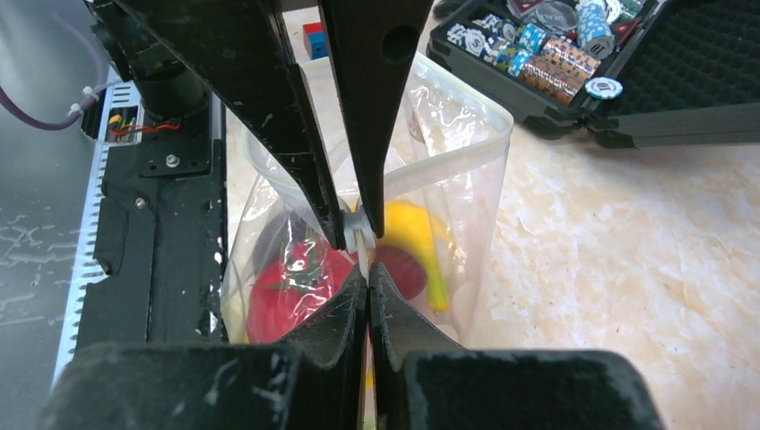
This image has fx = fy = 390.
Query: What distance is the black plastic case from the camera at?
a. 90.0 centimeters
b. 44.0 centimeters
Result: b.
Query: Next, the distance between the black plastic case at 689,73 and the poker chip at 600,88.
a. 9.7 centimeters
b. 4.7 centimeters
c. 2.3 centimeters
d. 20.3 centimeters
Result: a.
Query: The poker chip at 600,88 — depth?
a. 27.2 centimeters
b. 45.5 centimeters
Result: b.
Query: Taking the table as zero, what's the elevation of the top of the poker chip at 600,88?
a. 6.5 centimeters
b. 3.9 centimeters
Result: a.
